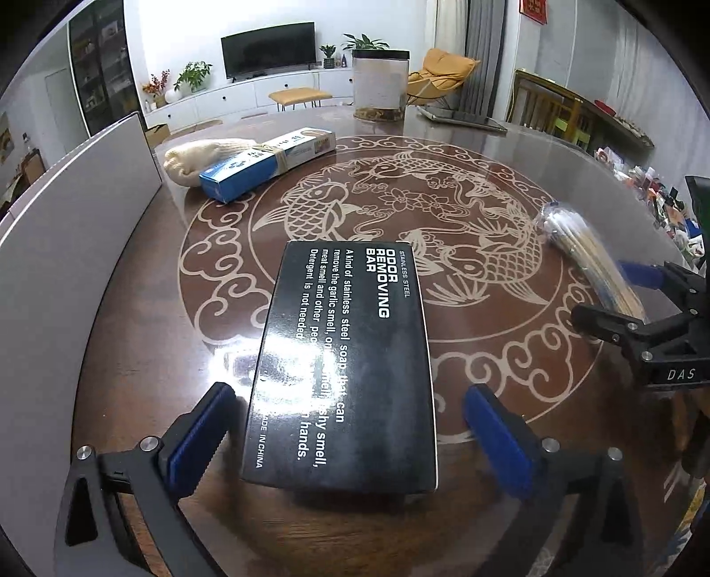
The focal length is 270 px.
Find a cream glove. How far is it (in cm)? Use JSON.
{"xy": [199, 156], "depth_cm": 17.8}
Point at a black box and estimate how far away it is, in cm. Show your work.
Location: (346, 364)
Edges: (254, 368), (431, 370)
Size in the image = sqrt((431 - 254)^2 + (370 - 368)^2) = 177 px
True size: about 6.1 cm
Depth = focal length * true size / size in the image = 270 * 6.1 / 177 = 9.3 cm
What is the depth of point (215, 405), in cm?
9.0
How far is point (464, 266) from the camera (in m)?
0.158
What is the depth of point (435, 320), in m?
0.136
